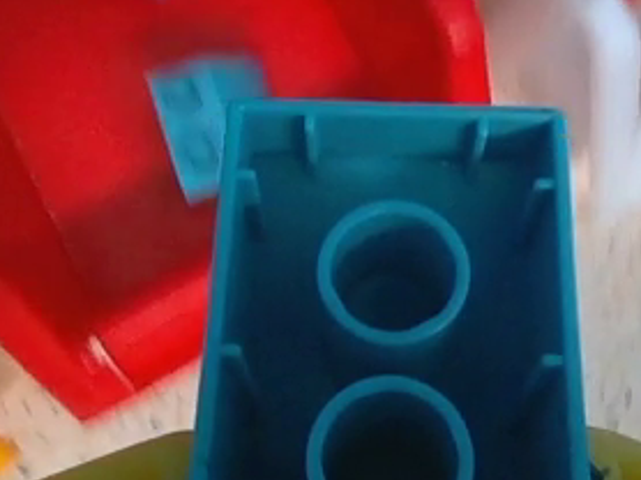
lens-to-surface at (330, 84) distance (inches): 10.2
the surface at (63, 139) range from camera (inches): 10.0
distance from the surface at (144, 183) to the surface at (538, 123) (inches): 7.2
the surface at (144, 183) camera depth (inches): 10.0
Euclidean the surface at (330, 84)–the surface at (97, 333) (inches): 3.8
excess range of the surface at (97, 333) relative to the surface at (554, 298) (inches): 5.1
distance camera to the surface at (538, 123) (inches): 3.4
